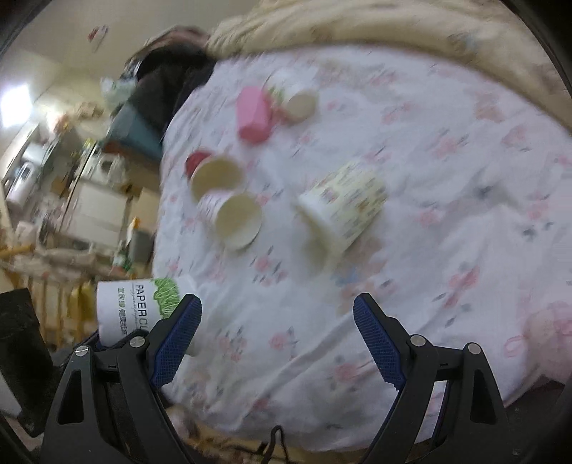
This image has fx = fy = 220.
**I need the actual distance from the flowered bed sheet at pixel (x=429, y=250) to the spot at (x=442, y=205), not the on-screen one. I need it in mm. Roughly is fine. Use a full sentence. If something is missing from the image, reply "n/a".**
The estimated distance from the spot at (x=442, y=205) to the flowered bed sheet at pixel (x=429, y=250) is 46 millimetres.

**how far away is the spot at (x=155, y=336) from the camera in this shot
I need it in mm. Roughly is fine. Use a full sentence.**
As far as I can tell, the spot at (x=155, y=336) is 75 millimetres from the camera.

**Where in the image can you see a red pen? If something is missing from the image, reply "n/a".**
n/a

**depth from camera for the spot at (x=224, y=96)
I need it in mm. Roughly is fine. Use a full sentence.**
The spot at (x=224, y=96) sits 478 millimetres from the camera.

